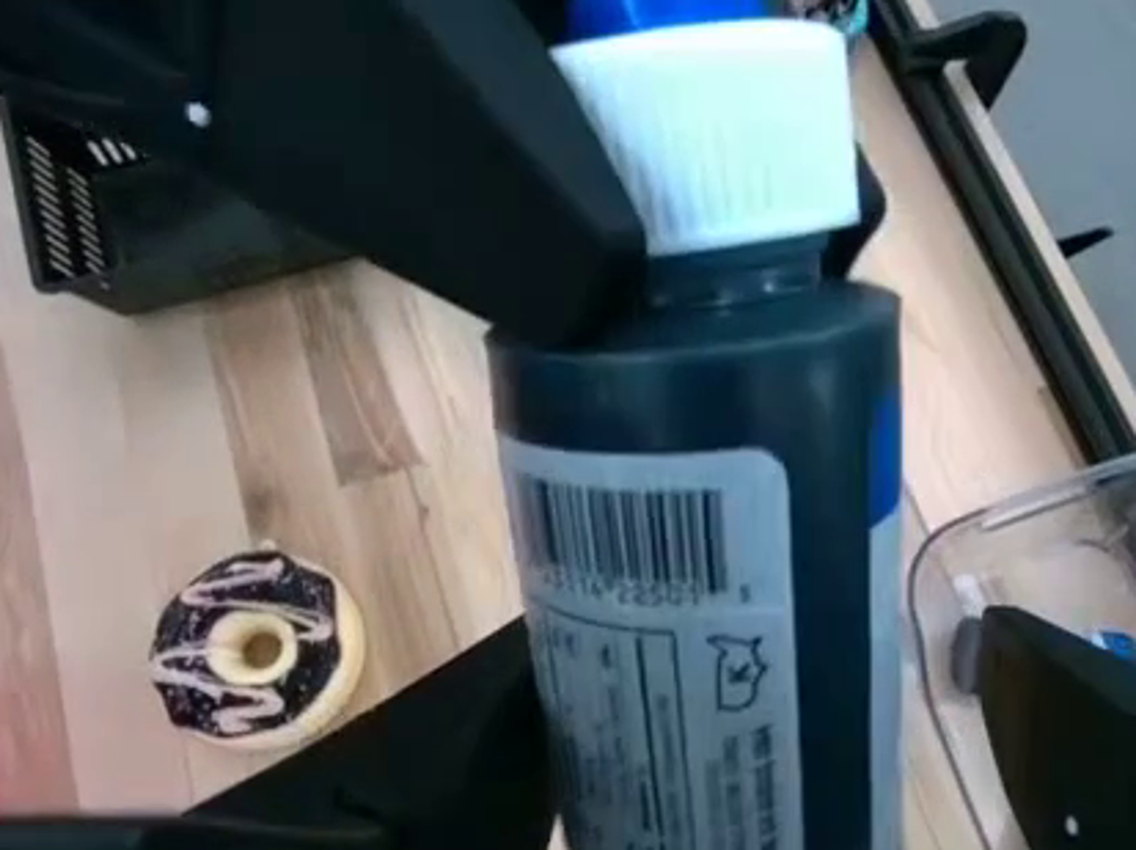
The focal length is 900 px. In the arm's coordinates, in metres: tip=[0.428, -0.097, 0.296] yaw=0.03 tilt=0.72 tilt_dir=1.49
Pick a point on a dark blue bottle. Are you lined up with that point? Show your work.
Dark blue bottle: at (694, 620)
Spot straight below the gripper: (783, 640)
Gap right in the picture ≈ -0.015 m
Gap up in the picture ≈ -0.007 m, ignoring height (the point only appears above the landing spot because of the viewpoint)
Picture right, in the arm's axes = (cos(yaw), sin(yaw)) = (cos(0.03), sin(0.03)) = (1.000, 0.030)
Picture up, in the arm's axes = (-sin(yaw), cos(yaw)) = (-0.030, 1.000)
Move = gap right * picture right + gap up * picture up = -0.015 * (1.000, 0.030) + (-0.007) * (-0.030, 1.000) = (-0.015, -0.007) m
New position = tip + move = (0.428, -0.097) + (-0.015, -0.007) = (0.413, -0.104) m
Distance to move = sqrt((-0.015)^2 + (-0.007)^2) = 0.017 m
Lined up (within 0.02 m)? 0.017 < 0.02, so yes
